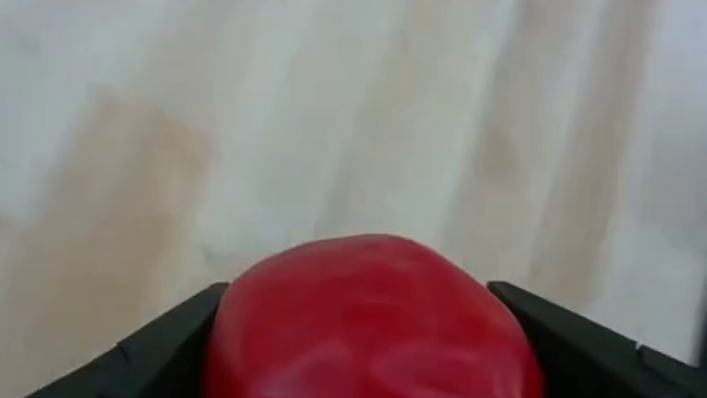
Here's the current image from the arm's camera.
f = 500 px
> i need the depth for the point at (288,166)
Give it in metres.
0.177 metres
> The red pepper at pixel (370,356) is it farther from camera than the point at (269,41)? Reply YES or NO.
NO
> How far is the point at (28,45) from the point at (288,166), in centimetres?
9.1 centimetres
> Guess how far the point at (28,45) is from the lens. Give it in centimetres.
15.1 centimetres
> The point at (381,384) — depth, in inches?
2.6 inches
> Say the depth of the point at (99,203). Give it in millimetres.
153 millimetres
